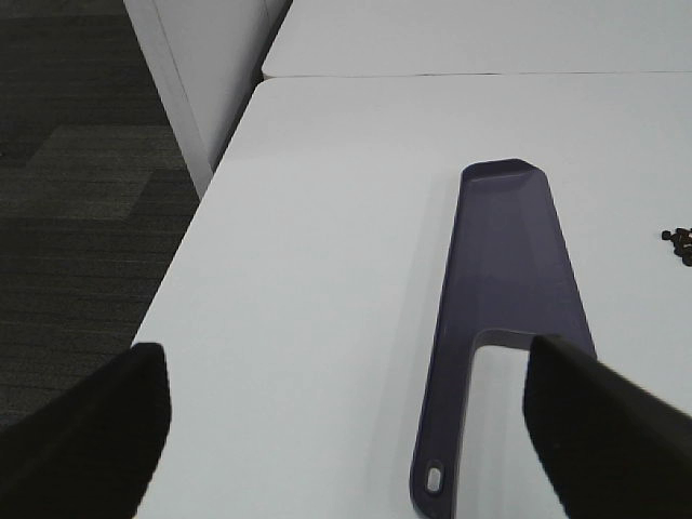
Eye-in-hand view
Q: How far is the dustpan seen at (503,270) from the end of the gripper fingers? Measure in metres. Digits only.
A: 0.37
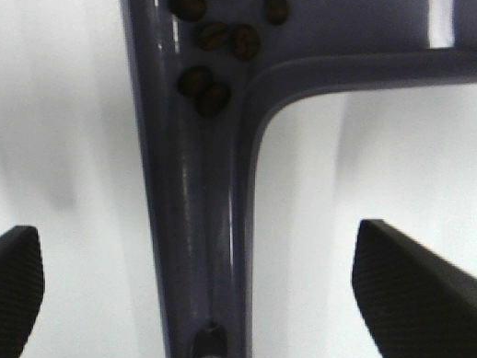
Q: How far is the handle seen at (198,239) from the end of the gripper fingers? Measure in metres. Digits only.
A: 0.05
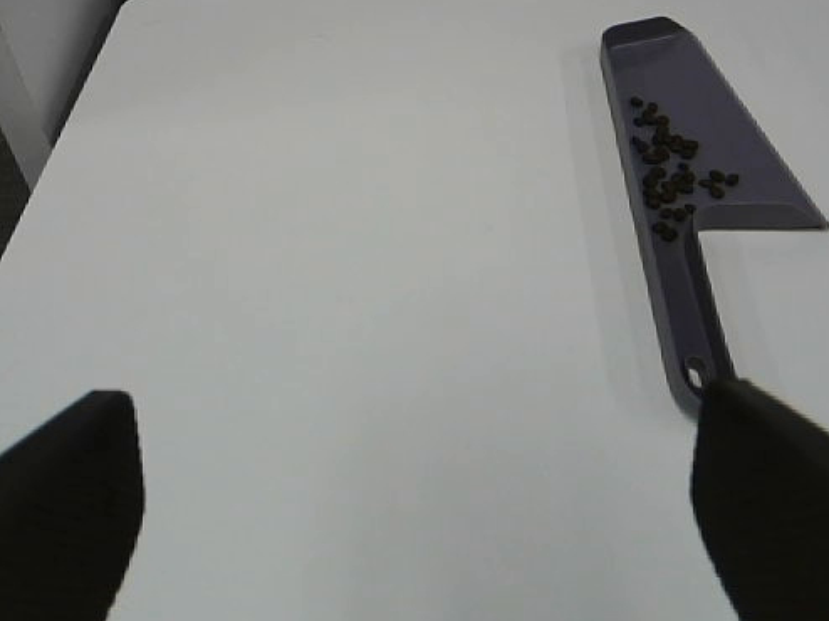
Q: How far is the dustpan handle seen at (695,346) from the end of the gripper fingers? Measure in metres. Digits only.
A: 0.36
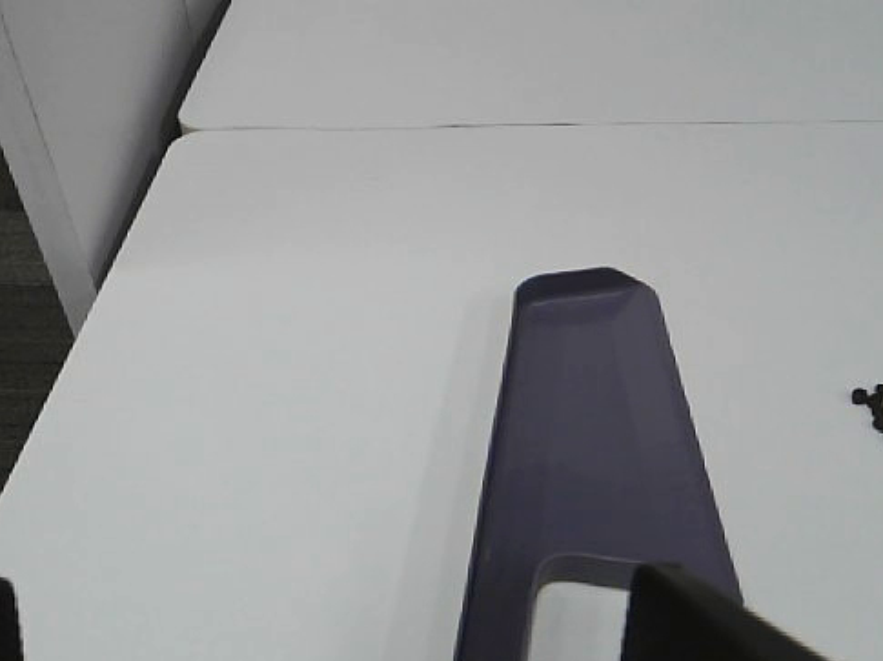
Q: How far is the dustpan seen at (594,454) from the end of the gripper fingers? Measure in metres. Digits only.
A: 0.37
